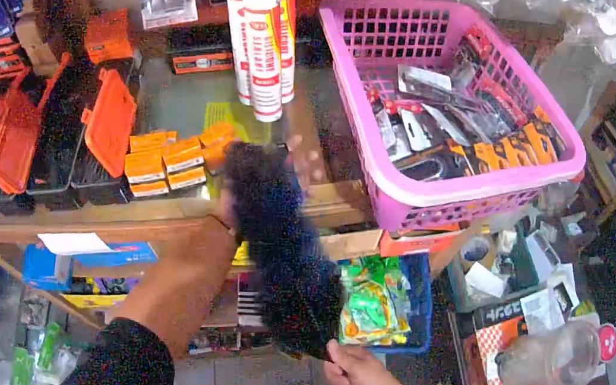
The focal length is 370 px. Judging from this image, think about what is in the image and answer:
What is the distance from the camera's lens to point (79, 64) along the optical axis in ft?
1.670

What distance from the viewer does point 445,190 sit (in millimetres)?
368

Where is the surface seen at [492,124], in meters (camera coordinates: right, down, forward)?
(0.292, -0.097, 0.515)

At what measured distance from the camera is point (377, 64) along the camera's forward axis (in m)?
0.649

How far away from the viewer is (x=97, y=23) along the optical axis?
528 millimetres

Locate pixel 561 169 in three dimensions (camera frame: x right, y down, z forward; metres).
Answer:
(0.325, -0.016, 0.384)

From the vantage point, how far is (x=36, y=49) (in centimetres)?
48.5

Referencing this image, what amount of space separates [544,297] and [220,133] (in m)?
0.861

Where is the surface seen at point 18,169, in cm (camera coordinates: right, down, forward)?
(-40.7, -1.9, 39.9)

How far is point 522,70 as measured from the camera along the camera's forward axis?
0.493m

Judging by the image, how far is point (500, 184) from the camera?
367mm

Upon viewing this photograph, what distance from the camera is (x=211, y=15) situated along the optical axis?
574 millimetres

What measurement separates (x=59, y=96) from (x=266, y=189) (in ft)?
1.241

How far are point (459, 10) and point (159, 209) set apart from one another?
633 millimetres

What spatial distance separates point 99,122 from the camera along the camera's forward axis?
38.8 centimetres
